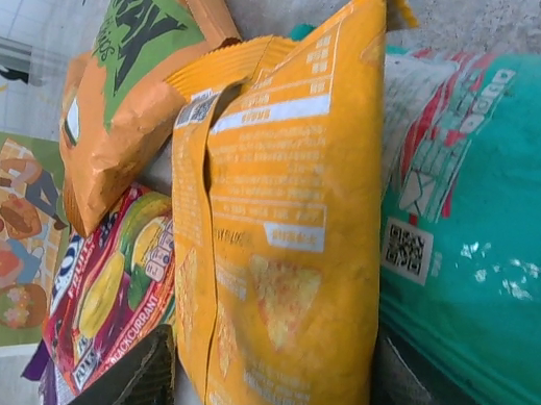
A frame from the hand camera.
An arrow drawn on the photo from the yellow-orange packet at x=290, y=258 to the teal packet at x=488, y=206 points which way horizontally, right or left? -> Right.
If a person looks straight into the lens, is the yellow-orange packet at x=290, y=258 on their left side relative to the teal packet at x=488, y=206? -> No.
A horizontal line sweeps down the photo from the top edge. Which of the orange packet at x=133, y=81 or the teal packet at x=488, y=206 does it touch first? -> The orange packet.
Which side of the photo is the orange packet at x=133, y=81 on, left or right? -> Left.
Rejecting the object shown lower in the frame, which of the yellow-orange packet at x=290, y=258 or the orange packet at x=133, y=81 would be chosen? -> The orange packet.
If the yellow-orange packet at x=290, y=258 and the orange packet at x=133, y=81 were slid sideways until both sat on one line of sight from the camera, which would be hidden behind the other, the orange packet at x=133, y=81 or the yellow-orange packet at x=290, y=258? -> The orange packet.
